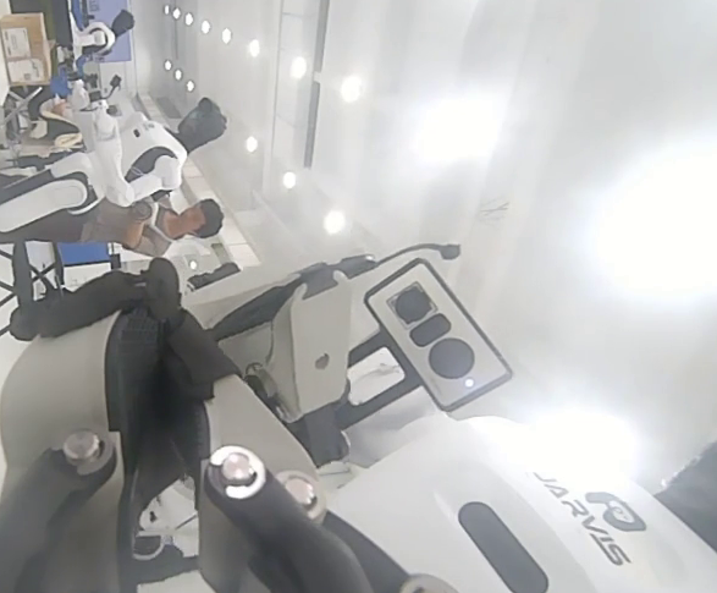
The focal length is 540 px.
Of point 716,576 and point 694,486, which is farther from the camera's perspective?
point 694,486

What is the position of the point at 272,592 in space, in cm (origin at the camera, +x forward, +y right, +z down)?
(7.7, -1.3, 4.3)

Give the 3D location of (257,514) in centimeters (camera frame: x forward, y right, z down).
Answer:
(8.1, -1.6, 3.4)

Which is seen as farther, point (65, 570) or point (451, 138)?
point (451, 138)

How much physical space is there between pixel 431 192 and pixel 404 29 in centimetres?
136.0

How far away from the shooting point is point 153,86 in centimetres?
640.4

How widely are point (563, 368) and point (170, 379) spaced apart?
4606mm

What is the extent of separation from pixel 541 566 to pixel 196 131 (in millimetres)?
2721

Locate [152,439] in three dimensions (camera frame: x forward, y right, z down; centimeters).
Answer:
(12.1, -4.9, 3.5)

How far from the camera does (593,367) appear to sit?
4343 mm

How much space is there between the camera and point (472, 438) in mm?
483

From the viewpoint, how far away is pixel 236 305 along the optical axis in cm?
15.7

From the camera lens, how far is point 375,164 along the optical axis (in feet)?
18.27

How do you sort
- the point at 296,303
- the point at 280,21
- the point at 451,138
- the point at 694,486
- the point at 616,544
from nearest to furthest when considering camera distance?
the point at 296,303
the point at 616,544
the point at 694,486
the point at 451,138
the point at 280,21

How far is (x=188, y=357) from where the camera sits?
121mm

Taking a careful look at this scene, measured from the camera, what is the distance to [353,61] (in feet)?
18.32

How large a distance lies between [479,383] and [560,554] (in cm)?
20.0

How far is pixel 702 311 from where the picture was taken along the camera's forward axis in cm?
378.8

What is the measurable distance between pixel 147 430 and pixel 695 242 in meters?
4.03

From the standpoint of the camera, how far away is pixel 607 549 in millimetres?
403

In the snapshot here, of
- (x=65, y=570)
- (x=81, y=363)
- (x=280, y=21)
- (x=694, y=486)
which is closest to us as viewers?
(x=65, y=570)

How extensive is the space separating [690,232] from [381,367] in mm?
3877

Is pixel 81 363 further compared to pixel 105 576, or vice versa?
pixel 81 363
